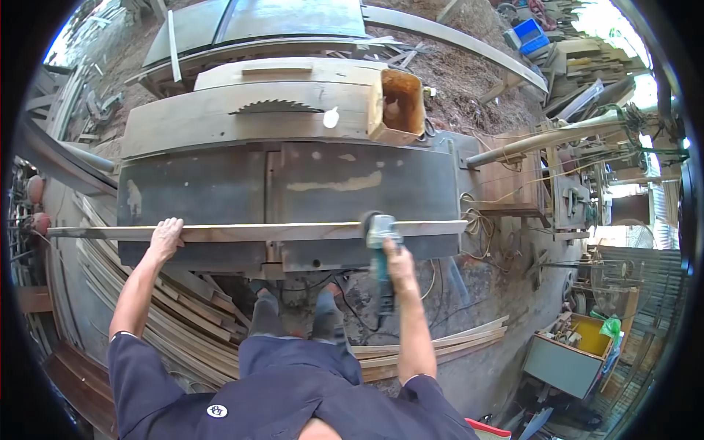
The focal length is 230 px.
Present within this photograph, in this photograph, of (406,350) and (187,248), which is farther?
(187,248)

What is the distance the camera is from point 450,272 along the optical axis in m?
1.613

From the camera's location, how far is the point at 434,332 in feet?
5.119

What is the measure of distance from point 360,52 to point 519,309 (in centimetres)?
274.4

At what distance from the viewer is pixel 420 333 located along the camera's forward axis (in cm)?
43.1

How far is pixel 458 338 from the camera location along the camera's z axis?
1.628 metres

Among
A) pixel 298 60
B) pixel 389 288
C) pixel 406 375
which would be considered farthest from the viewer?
pixel 298 60

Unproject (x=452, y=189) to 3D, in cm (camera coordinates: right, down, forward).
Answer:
(34.9, -9.9, 73.3)

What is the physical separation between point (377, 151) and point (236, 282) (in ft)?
4.298

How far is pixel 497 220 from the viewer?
173.7cm

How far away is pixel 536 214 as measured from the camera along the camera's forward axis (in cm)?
134.7

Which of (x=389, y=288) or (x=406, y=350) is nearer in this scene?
(x=406, y=350)

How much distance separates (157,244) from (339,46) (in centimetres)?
107.8

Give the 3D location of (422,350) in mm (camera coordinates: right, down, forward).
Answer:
(150, 287, 412)

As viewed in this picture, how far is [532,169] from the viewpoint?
1.252 meters

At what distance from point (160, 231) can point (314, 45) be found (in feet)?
3.241

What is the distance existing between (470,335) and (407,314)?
173.6 centimetres

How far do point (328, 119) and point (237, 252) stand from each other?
0.440 m

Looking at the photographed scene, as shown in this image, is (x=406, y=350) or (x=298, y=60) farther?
(x=298, y=60)

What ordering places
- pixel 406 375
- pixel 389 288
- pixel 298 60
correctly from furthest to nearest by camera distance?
1. pixel 298 60
2. pixel 389 288
3. pixel 406 375

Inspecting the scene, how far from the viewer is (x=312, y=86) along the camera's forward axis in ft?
1.899

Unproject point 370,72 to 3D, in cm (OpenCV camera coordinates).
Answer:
(5.6, -47.6, 62.4)

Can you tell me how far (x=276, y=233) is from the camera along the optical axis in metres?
0.561
